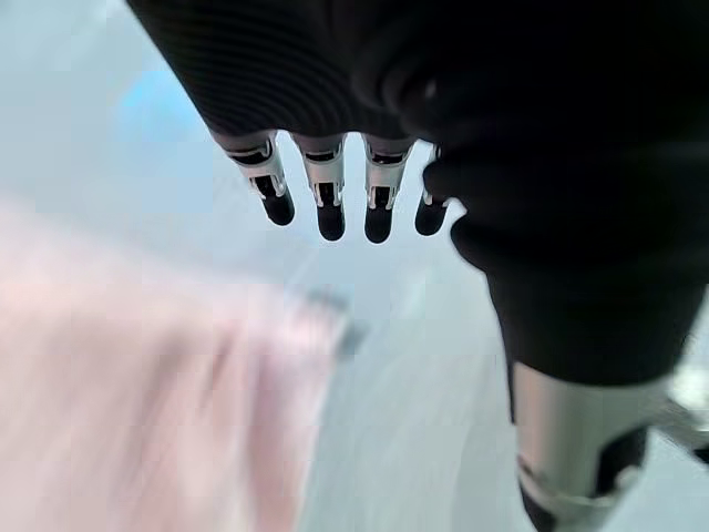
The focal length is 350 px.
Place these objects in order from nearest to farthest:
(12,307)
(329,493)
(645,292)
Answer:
(645,292), (12,307), (329,493)

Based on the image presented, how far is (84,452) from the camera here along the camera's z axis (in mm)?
251

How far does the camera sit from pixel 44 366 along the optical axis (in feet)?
0.75

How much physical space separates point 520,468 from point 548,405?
1.45 inches

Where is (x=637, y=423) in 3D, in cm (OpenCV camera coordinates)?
(6.3, 3.1, 8.0)

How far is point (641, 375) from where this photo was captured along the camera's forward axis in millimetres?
70

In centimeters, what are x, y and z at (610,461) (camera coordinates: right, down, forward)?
(6.0, 4.2, 8.4)

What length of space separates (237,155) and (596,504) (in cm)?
14.8

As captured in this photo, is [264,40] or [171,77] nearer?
[264,40]

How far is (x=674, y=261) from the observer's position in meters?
0.06

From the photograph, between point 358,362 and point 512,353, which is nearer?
point 512,353

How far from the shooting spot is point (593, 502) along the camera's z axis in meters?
0.09

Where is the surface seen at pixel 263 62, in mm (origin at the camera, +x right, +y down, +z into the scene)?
(-21, -48, 73)

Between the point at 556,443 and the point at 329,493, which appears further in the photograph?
the point at 329,493

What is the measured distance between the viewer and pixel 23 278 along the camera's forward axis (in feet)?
0.70

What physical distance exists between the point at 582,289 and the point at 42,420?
1.045ft

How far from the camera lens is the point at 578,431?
0.08m

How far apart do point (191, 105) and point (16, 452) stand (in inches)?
10.71

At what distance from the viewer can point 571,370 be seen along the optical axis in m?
0.07

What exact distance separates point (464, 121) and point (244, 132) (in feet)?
0.22

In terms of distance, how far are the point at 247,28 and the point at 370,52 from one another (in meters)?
0.03

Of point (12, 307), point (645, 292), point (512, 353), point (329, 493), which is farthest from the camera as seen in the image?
point (329, 493)

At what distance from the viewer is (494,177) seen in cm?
6.1
